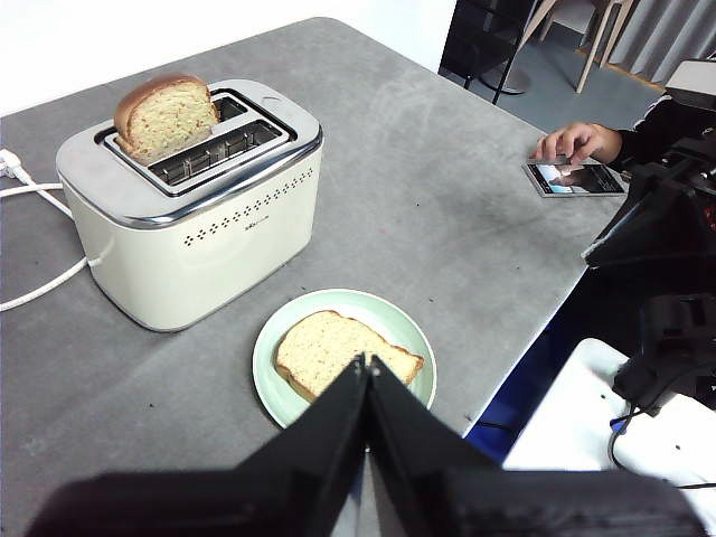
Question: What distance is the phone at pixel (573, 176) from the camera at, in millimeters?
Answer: The camera is 892 millimeters from the phone at pixel (573, 176).

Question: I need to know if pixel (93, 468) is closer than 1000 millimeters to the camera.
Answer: Yes.

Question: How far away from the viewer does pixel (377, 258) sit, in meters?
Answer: Around 0.688 meters.

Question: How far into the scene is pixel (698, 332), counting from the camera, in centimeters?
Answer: 49.7 centimeters from the camera.

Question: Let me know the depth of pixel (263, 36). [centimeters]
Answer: Depth: 104.9 centimeters.

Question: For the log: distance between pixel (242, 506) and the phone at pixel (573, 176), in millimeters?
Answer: About 939 millimeters.

